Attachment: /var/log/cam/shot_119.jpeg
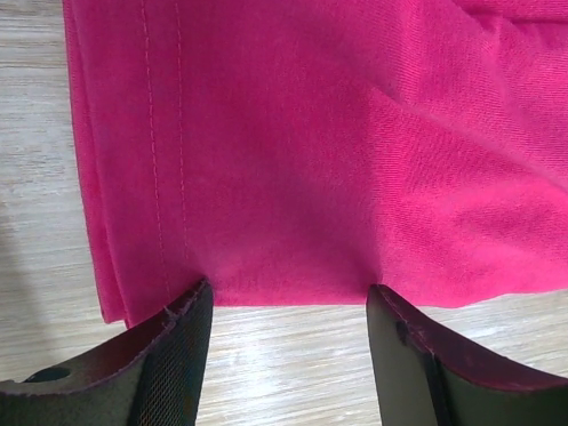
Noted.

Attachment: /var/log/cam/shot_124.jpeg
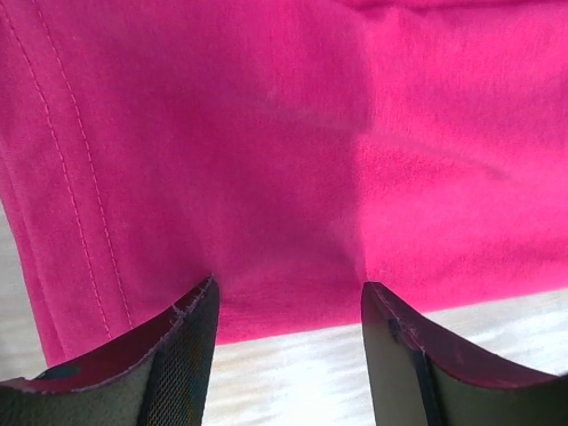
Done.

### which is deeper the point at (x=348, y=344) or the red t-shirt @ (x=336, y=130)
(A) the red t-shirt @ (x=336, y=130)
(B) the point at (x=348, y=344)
(B)

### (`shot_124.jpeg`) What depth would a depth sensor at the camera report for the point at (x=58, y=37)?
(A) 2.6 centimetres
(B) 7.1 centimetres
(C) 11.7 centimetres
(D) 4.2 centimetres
(C)

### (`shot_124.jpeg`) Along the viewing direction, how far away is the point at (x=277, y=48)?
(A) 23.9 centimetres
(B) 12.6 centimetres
(B)

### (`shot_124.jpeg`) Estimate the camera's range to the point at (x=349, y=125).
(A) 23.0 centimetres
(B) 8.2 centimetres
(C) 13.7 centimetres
(C)

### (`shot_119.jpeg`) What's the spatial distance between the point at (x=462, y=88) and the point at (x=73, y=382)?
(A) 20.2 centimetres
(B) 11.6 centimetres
(B)

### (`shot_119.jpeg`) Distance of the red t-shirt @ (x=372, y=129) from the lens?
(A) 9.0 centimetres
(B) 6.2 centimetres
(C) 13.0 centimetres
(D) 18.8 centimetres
(C)

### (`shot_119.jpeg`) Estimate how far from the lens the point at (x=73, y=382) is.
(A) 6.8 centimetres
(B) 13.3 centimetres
(A)

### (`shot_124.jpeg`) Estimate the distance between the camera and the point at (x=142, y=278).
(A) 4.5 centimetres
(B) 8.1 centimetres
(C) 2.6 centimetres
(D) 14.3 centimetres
(D)

